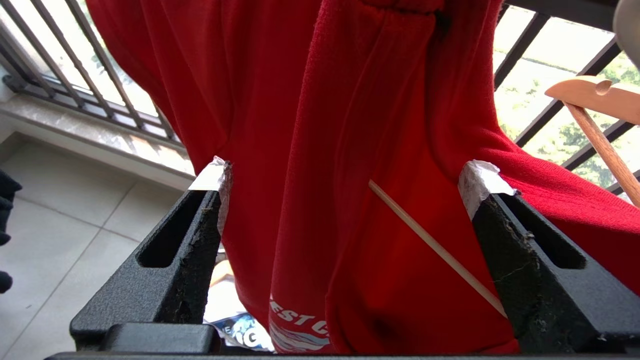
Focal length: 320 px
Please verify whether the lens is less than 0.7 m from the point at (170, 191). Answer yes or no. No
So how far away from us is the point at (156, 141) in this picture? The camera is 1.24 m from the point at (156, 141).
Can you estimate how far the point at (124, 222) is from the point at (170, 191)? Best guess: 0.22 m.
